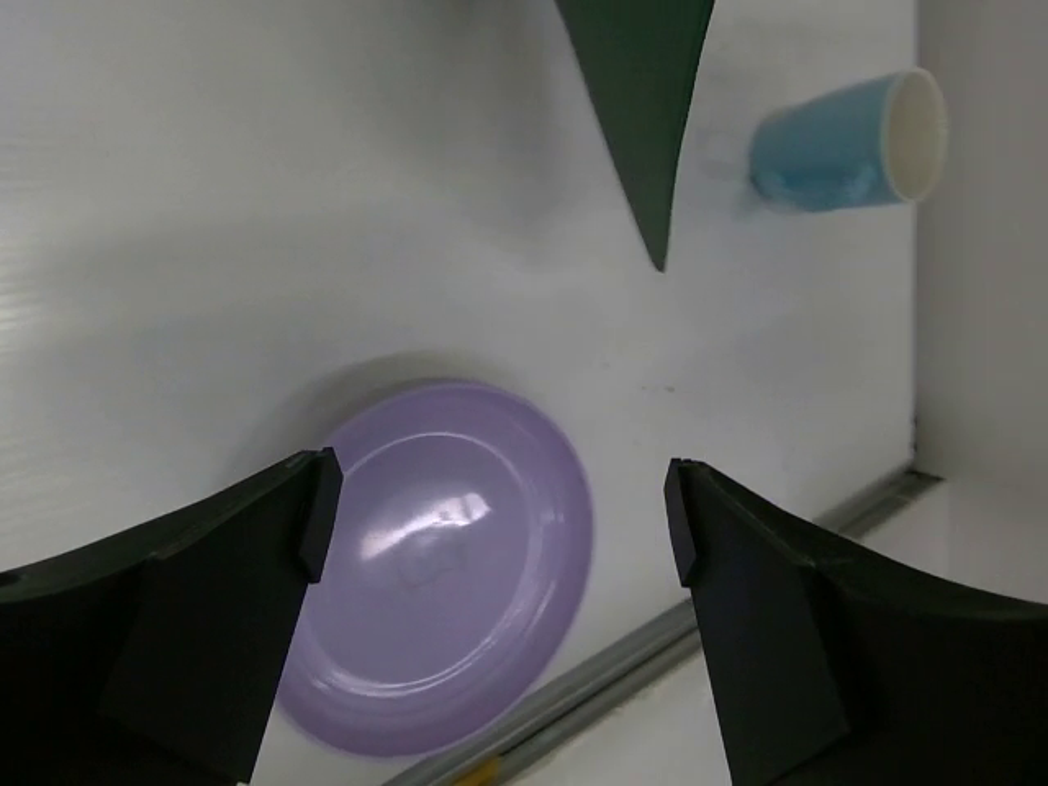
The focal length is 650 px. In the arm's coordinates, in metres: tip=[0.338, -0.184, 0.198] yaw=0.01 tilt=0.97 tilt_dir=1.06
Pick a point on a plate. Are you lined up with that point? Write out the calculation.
Plate: at (442, 606)
Spot straight below the gripper: (282, 405)
Offset right in the image ~ 0.085 m
Offset up in the image ~ -0.119 m
Image right, in the arm's axes = (cos(yaw), sin(yaw)) = (cos(0.01), sin(0.01)) = (1.000, 0.010)
Image up, in the arm's axes = (-sin(yaw), cos(yaw)) = (-0.010, 1.000)
Move = offset right * image right + offset up * image up = 0.085 * (1.000, 0.010) + (-0.119) * (-0.010, 1.000) = (0.086, -0.118) m
New position = tip + move = (0.338, -0.184) + (0.086, -0.118) = (0.424, -0.302) m
Length of the move = sqrt(0.086**2 + (-0.118)**2) = 0.146 m
Lined up (within 0.02 m)? 0.146 >= 0.02, so no
